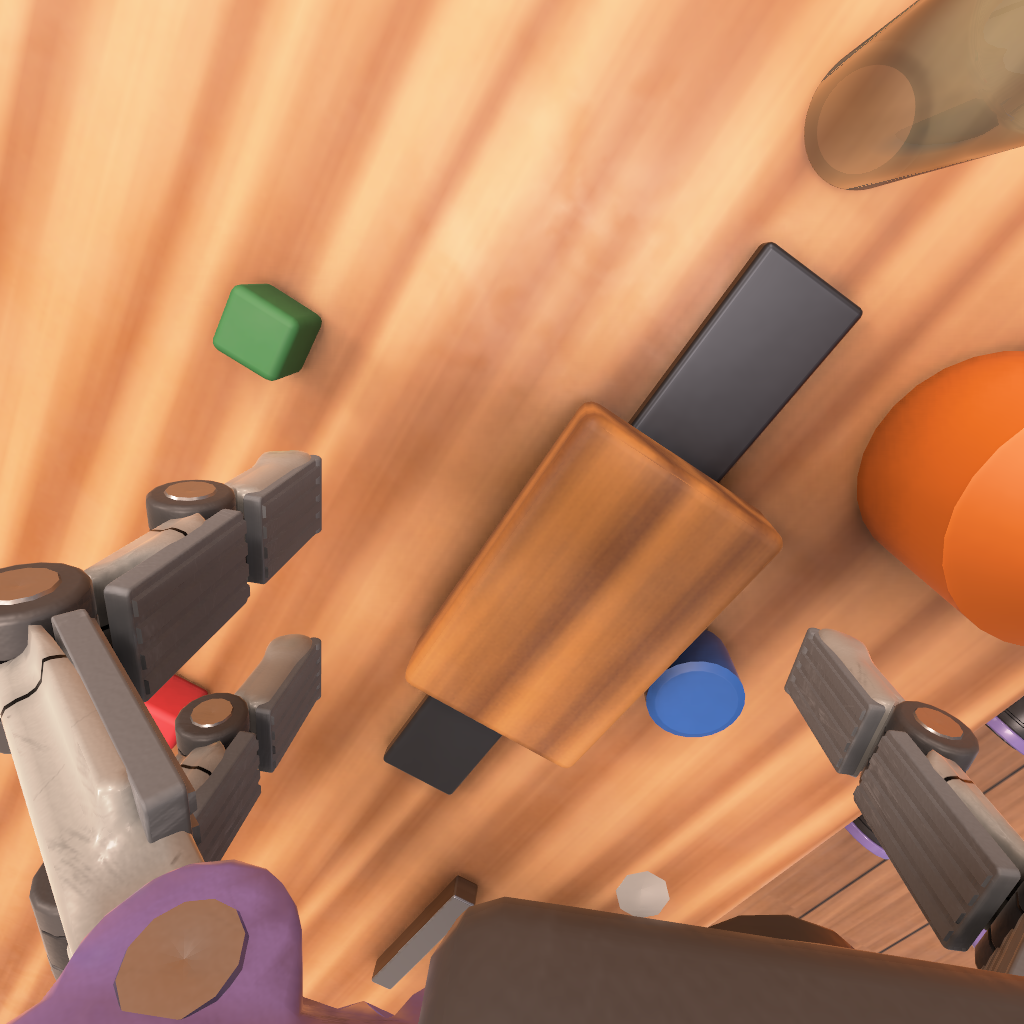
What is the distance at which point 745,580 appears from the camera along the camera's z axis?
9.21 inches

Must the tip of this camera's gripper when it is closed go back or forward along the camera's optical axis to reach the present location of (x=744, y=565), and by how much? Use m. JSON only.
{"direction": "forward", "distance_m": 0.080}

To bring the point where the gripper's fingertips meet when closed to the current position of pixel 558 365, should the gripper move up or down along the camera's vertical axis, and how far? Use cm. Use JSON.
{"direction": "up", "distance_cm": 9.6}

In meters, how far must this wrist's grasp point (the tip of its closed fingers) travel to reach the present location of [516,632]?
0.106

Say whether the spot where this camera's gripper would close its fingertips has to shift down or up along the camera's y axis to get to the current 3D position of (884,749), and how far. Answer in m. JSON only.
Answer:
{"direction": "down", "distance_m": 0.018}

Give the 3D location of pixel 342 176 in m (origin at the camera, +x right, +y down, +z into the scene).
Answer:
(-0.070, -0.138, 0.230)

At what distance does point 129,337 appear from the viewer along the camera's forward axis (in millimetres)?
264

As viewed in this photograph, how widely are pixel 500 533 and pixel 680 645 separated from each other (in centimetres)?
9.5

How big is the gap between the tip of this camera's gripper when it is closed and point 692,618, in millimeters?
114

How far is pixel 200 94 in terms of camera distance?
223 millimetres

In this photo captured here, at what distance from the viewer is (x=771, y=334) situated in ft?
0.751

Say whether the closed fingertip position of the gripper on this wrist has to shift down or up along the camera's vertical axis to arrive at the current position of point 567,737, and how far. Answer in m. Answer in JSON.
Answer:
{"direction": "down", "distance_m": 0.082}

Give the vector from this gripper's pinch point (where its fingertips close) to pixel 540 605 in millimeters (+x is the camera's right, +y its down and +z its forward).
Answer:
(0, 12, 96)

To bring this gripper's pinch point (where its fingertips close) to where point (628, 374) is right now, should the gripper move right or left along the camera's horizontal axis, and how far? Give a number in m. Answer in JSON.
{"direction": "right", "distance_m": 0.040}

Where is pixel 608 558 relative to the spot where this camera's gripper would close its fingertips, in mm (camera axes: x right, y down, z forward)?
(28, -10, 84)

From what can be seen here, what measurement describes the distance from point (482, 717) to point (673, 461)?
0.153 m

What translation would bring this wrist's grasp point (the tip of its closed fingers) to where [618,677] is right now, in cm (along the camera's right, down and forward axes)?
(3.7, 4.7, 10.7)

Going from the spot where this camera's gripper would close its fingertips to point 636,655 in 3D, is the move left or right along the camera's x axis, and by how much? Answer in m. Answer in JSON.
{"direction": "right", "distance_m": 0.044}

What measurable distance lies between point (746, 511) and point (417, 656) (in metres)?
0.162

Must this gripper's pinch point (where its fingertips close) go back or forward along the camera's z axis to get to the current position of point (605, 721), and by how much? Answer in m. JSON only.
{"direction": "forward", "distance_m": 0.118}
